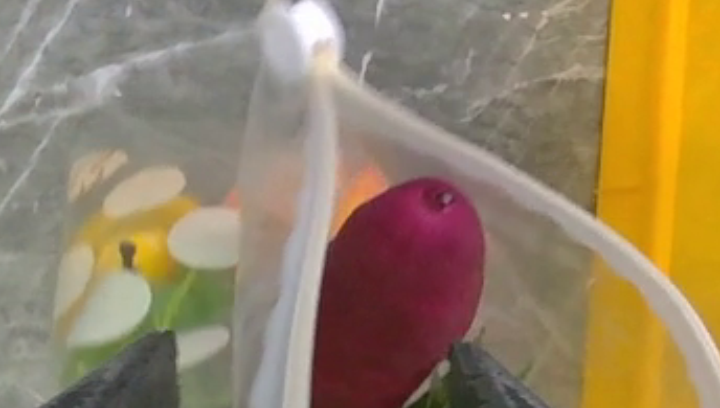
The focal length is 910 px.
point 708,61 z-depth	52.3 cm.
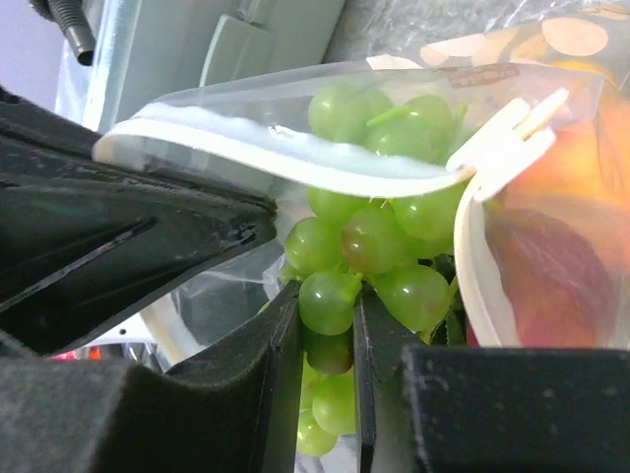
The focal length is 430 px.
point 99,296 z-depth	13.9 cm.
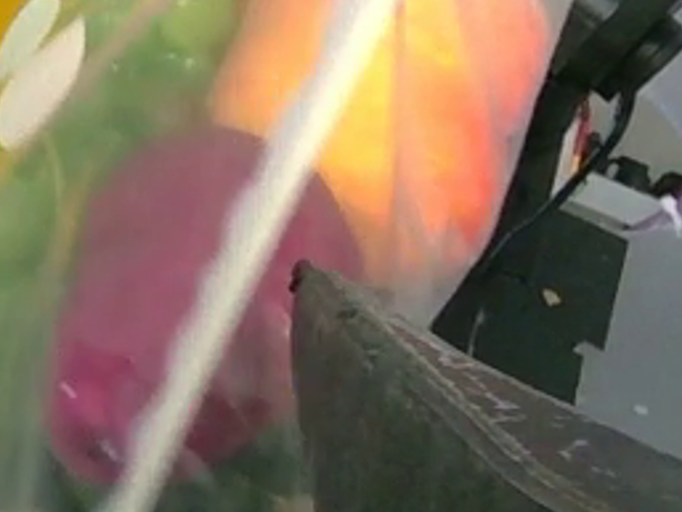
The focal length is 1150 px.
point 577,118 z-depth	59.6 cm.
